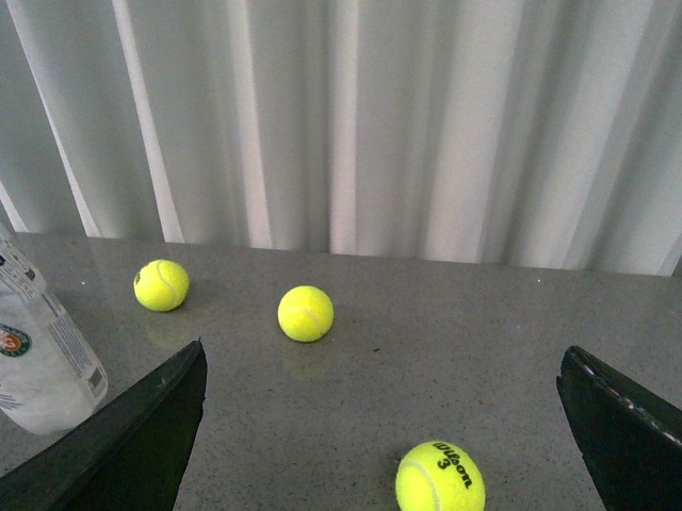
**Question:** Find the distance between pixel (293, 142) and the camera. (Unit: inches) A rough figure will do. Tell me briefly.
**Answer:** From where the picture was taken, pixel (293, 142) is about 25 in away.

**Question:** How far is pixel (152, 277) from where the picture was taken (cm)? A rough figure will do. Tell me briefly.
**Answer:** Looking through the camera, pixel (152, 277) is about 54 cm away.

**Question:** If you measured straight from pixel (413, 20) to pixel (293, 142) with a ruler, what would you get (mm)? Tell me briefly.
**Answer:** The actual distance between pixel (413, 20) and pixel (293, 142) is close to 233 mm.

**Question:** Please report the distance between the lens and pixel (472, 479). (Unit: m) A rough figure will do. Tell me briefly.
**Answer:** From the lens, pixel (472, 479) is about 0.31 m away.

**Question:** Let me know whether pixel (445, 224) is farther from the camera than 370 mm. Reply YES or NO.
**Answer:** YES

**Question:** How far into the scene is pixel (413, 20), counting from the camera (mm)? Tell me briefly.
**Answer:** From the viewpoint of this photo, pixel (413, 20) is 546 mm away.

